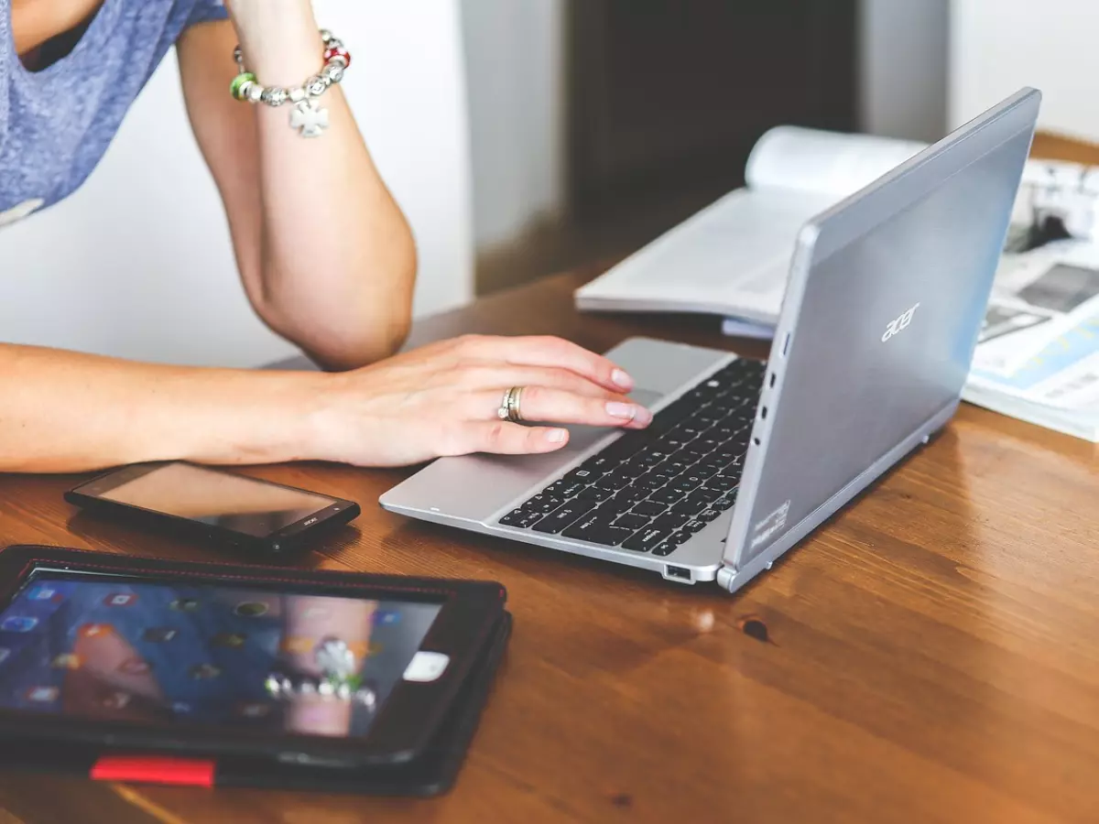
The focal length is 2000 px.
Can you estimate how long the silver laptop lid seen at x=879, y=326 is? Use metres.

0.254 m

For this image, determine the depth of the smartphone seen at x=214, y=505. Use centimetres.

97.7 cm

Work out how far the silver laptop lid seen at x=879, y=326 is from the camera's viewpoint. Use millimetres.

912 mm

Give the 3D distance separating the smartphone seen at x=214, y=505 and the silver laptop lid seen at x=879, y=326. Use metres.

0.332 m

